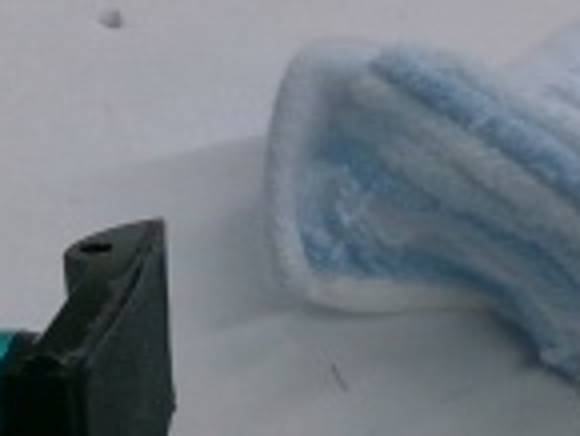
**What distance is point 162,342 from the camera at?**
Approximately 9.5 cm

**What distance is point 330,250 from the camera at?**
Approximately 16.5 cm

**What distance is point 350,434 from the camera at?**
Approximately 15.0 cm

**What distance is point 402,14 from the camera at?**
Approximately 23.6 cm

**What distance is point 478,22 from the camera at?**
Approximately 24.3 cm

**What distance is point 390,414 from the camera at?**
Approximately 15.4 cm

